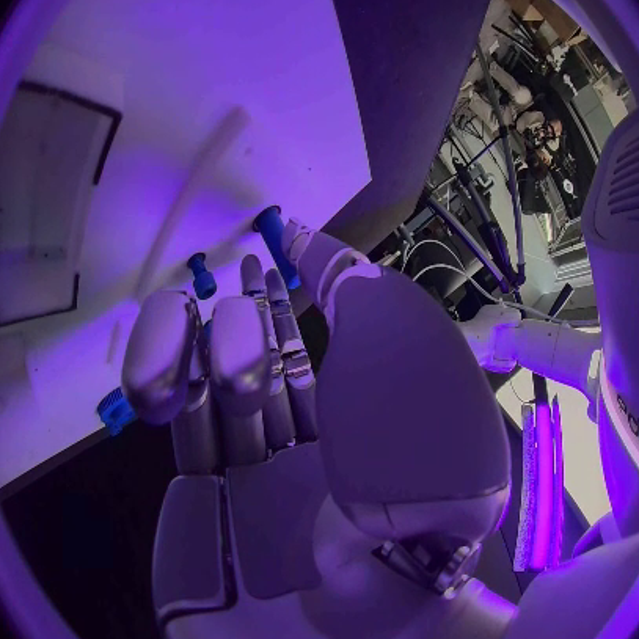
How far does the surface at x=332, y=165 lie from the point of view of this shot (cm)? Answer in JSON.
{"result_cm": 14.8}
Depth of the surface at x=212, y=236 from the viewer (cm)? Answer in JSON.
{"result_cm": 11.7}
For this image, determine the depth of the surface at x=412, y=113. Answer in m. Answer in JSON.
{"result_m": 0.146}
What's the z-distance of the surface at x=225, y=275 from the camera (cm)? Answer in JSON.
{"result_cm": 16.4}
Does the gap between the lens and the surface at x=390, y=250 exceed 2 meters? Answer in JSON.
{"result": false}
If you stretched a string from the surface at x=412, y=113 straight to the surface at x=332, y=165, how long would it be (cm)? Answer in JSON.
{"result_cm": 9.1}
